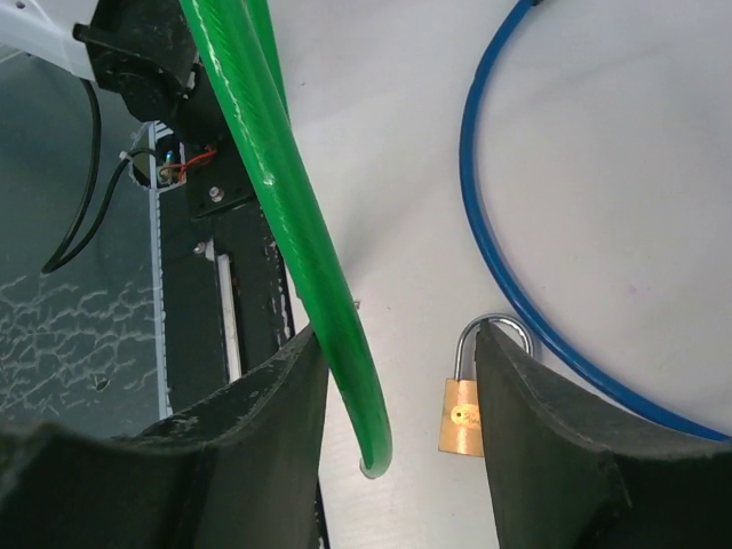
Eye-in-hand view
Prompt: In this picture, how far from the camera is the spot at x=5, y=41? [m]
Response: 0.398

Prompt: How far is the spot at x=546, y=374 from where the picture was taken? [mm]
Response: 97

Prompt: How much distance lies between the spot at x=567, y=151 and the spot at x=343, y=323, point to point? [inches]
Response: 12.9

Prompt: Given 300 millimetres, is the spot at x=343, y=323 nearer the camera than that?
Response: yes

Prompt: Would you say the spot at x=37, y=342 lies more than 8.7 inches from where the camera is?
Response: yes

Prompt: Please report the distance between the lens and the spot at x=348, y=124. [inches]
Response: 18.3

